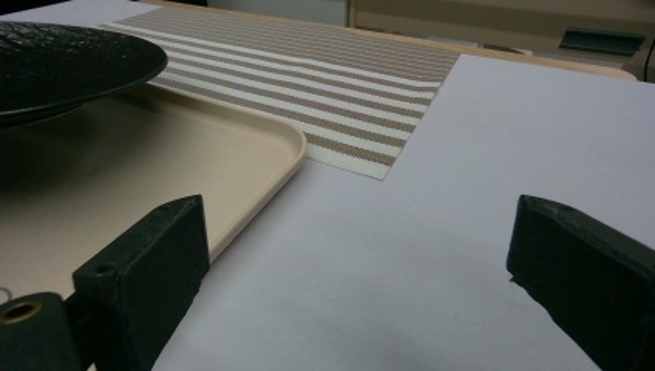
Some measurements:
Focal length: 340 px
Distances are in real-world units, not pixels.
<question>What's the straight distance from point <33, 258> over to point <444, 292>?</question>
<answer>about 0.193 meters</answer>
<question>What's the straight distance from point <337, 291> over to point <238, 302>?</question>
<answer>about 0.043 meters</answer>
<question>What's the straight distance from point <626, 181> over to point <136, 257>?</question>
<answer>about 0.263 meters</answer>
